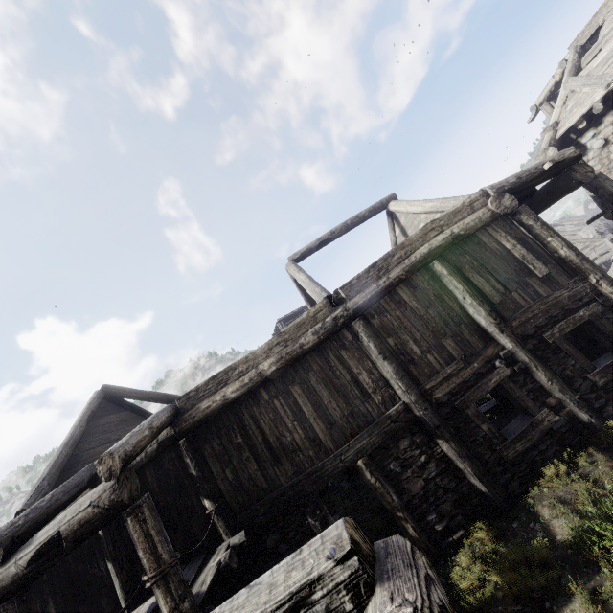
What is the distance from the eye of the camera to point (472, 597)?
15.2 feet

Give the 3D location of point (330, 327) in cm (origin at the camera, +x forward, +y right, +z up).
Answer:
(716, 57, -48)

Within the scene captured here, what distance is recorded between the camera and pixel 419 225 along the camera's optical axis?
36.5ft

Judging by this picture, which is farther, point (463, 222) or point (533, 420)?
point (463, 222)

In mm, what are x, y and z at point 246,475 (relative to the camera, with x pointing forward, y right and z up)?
(6684, -1305, -3686)

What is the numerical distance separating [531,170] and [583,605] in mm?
8115

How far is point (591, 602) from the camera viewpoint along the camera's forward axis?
379 centimetres

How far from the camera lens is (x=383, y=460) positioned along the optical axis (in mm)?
6473

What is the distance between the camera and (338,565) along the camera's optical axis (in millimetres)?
1426

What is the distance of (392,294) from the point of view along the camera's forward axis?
7258 millimetres

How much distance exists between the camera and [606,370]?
250 inches

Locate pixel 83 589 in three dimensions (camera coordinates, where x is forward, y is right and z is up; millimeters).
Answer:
(6566, -4771, -6064)

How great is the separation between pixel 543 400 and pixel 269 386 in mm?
5840

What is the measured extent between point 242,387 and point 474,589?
537 cm

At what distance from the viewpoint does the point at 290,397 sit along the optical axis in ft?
23.0

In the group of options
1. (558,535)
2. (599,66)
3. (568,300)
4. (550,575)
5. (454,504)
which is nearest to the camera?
(550,575)

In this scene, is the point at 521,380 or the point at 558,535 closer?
the point at 558,535

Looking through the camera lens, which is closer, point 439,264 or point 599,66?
point 439,264

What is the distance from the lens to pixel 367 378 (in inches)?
271

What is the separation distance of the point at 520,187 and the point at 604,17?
1007cm

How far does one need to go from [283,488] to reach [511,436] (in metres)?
4.86

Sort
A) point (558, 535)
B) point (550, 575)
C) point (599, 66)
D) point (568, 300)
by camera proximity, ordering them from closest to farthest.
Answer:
point (550, 575) → point (558, 535) → point (568, 300) → point (599, 66)

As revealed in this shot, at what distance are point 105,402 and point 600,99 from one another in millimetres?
19555
